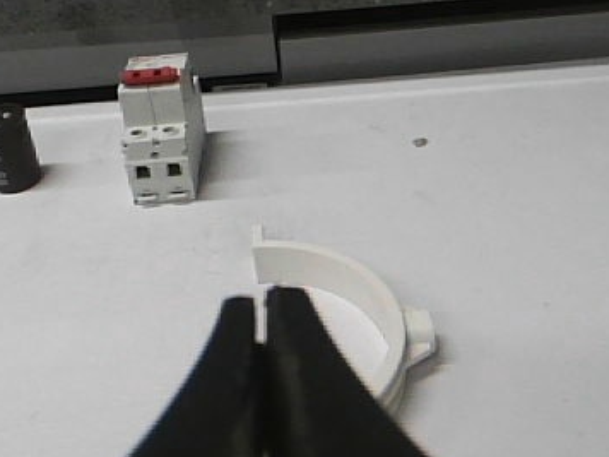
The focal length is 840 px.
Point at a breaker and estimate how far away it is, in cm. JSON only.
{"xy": [158, 86], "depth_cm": 45.6}
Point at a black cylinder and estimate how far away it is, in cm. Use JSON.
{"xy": [2, 134], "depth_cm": 48.5}
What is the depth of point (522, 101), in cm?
53.3
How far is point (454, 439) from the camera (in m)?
0.315
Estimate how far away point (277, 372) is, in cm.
9.2
